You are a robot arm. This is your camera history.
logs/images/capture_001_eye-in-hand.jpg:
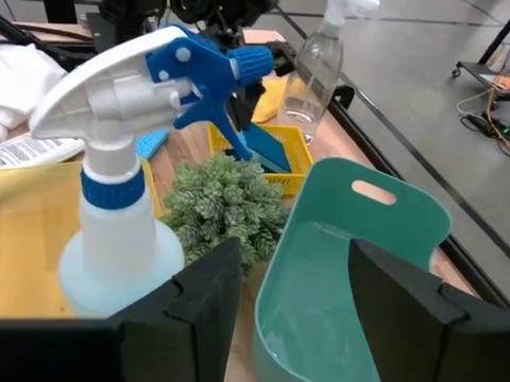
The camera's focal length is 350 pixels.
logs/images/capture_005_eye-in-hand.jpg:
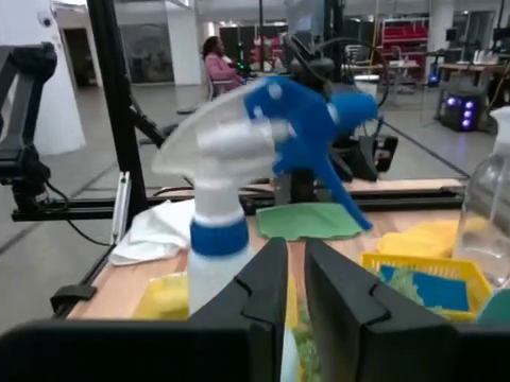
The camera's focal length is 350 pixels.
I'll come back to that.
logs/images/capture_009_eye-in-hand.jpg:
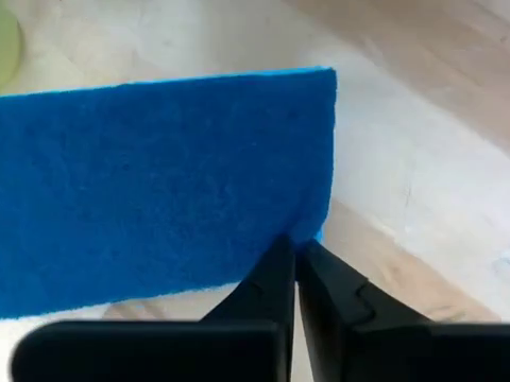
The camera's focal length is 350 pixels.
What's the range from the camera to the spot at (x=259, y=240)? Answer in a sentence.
The estimated depth of the spot at (x=259, y=240) from the camera is 0.4 ft.
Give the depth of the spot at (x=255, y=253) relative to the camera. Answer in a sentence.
Seen from the camera, the spot at (x=255, y=253) lies at a depth of 0.4 ft.
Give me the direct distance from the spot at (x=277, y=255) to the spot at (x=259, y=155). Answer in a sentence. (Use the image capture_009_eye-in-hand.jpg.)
The actual distance between the spot at (x=277, y=255) and the spot at (x=259, y=155) is close to 0.1 ft.
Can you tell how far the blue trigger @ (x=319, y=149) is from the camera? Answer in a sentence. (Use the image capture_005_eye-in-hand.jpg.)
In camera coordinates, the blue trigger @ (x=319, y=149) has a depth of 0.6 ft.
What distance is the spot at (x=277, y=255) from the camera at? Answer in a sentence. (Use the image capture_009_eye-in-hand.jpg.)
Seen from the camera, the spot at (x=277, y=255) lies at a depth of 0.3 ft.
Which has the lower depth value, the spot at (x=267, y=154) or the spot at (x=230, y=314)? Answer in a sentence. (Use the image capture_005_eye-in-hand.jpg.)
The spot at (x=267, y=154) and the spot at (x=230, y=314) differ in depth, and the closer of them is the spot at (x=230, y=314).
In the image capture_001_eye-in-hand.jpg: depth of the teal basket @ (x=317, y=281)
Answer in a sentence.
The camera's distance to the teal basket @ (x=317, y=281) comes out to 1.5 ft.
